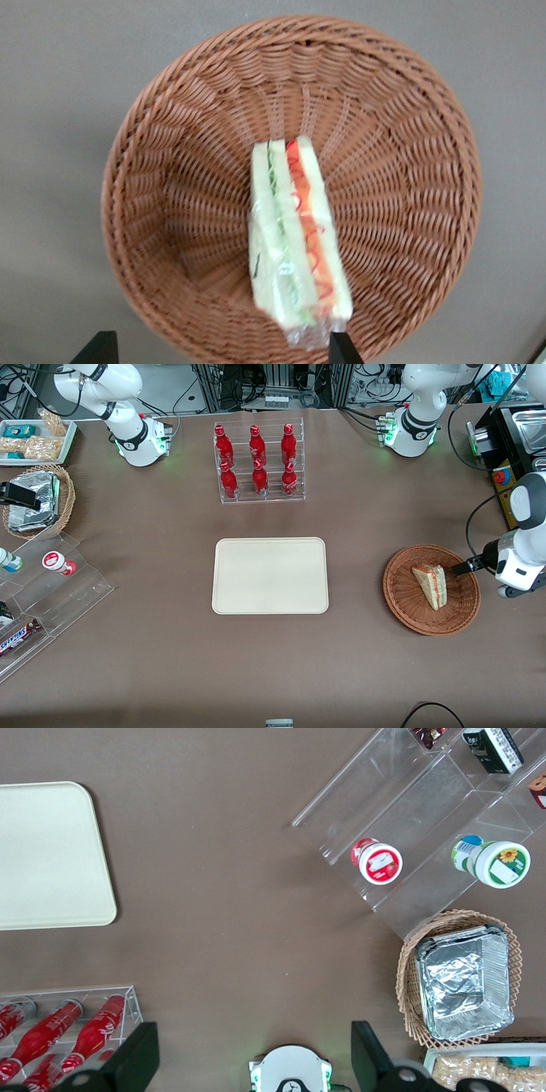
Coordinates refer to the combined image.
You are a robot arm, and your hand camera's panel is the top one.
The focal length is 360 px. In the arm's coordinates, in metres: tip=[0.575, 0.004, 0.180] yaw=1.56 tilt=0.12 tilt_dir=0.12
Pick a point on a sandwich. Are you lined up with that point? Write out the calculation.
Sandwich: at (297, 241)
Spot straight below the gripper: (235, 228)
Offset right in the image ≈ 0.044 m
Offset up in the image ≈ 0.016 m, ignoring height (the point only appears below the landing spot because of the viewpoint)
Image right, in the arm's axes = (cos(yaw), sin(yaw)) = (cos(1.56), sin(1.56)) = (0.011, 1.000)
Image up, in the arm's axes = (-sin(yaw), cos(yaw)) = (-1.000, 0.011)
Move = offset right × image right + offset up × image up = 0.044 × (0.011, 1.000) + 0.016 × (-1.000, 0.011) = (-0.016, 0.044) m
New position = tip + move = (0.575, 0.004) + (-0.016, 0.044) = (0.559, 0.048) m
Length of the move = √((-0.016)² + 0.044²) = 0.047 m
Lined up (within 0.02 m)? 0.047 ≥ 0.02, so no
